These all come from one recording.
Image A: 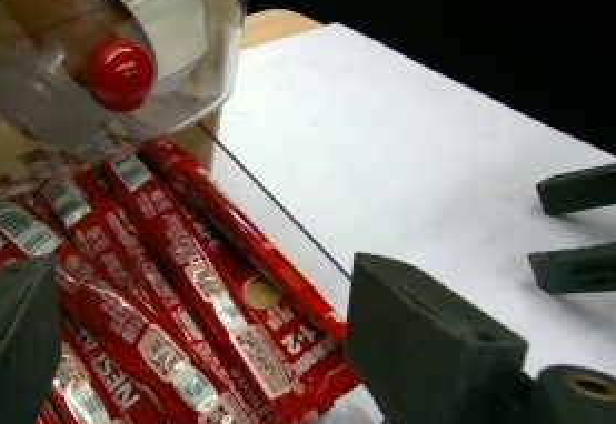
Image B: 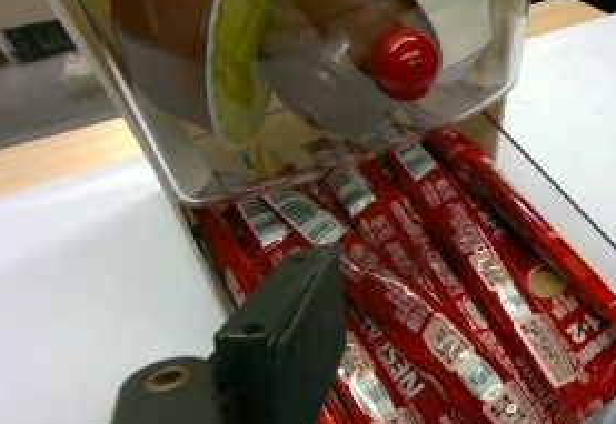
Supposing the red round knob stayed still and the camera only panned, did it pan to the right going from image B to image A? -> Yes.
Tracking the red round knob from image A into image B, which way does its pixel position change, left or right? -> Right.
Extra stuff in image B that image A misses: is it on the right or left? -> Left.
